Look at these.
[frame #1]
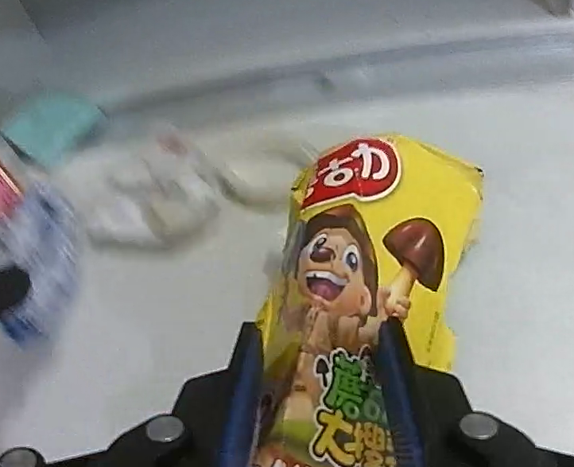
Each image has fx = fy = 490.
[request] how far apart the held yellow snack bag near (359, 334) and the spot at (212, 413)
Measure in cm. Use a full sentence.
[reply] The held yellow snack bag near (359, 334) and the spot at (212, 413) sit about 4.7 cm from each other.
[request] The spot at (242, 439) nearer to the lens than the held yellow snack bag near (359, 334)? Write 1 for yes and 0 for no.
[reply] 1
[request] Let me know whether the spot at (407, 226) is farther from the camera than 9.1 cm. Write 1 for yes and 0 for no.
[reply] 1
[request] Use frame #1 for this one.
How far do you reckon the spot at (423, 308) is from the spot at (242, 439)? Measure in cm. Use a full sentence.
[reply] The distance from the spot at (423, 308) to the spot at (242, 439) is 7.1 cm.
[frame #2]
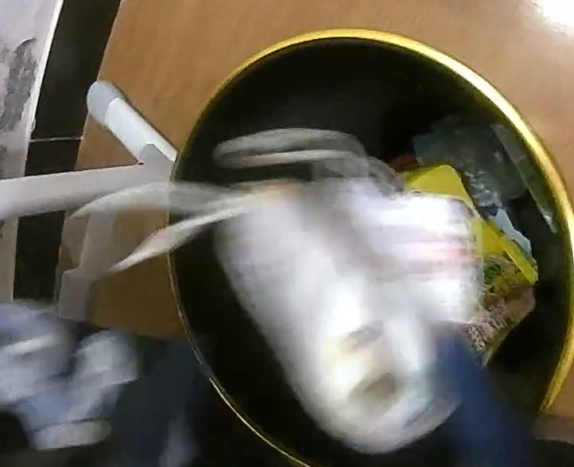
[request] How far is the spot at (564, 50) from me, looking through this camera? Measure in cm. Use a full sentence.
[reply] The camera sees the spot at (564, 50) at a depth of 36.4 cm.
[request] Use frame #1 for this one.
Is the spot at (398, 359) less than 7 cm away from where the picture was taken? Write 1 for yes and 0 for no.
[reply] 0
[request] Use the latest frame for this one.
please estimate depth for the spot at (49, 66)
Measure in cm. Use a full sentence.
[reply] The depth at the spot at (49, 66) is 78.1 cm.
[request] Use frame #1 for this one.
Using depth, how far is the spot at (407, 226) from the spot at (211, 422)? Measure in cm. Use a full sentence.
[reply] The real-world distance between the spot at (407, 226) and the spot at (211, 422) is approximately 8.4 cm.
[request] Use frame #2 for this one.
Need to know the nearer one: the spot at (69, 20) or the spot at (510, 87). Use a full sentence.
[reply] Between the spot at (69, 20) and the spot at (510, 87), the lens is nearest to the spot at (510, 87).
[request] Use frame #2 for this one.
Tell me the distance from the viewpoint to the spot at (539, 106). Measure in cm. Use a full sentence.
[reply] The spot at (539, 106) is at a depth of 38.6 cm.
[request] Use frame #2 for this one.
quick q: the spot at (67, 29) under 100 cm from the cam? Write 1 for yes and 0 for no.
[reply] 1
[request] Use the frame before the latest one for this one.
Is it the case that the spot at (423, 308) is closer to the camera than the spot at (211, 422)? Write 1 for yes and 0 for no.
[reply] 0
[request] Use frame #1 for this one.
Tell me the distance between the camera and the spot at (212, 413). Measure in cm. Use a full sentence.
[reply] The distance between the lens and the spot at (212, 413) is 8.3 cm.
